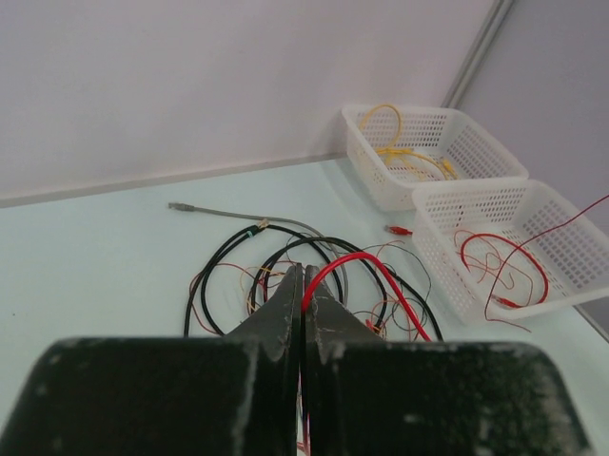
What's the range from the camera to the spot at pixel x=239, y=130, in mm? About 699 millimetres.
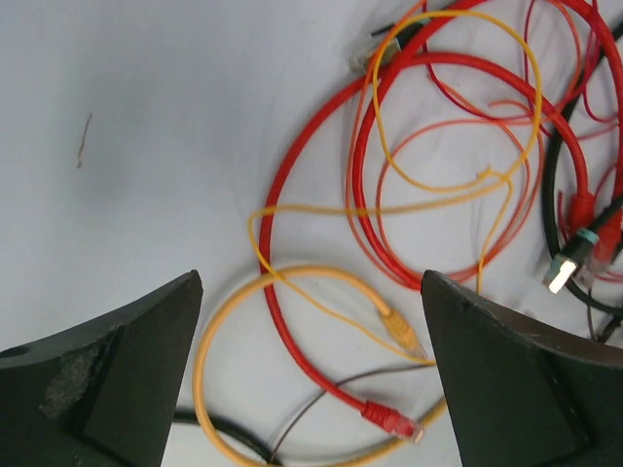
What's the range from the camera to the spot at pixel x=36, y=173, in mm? About 168 millimetres.
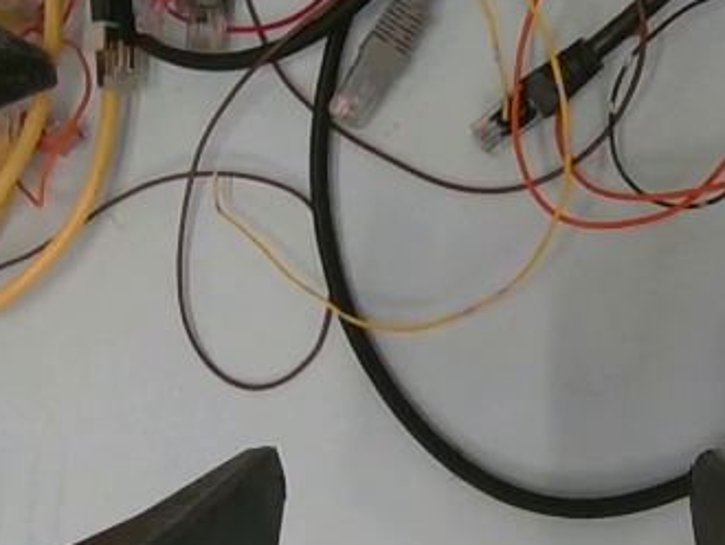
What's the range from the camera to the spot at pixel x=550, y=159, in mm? About 258 millimetres.
